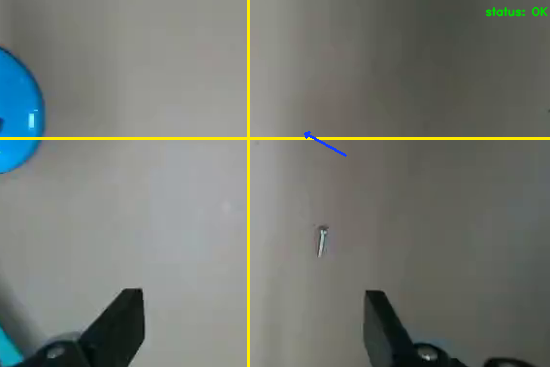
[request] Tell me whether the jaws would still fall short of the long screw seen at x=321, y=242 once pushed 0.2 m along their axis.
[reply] yes
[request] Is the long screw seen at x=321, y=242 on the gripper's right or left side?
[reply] Hmm, right.
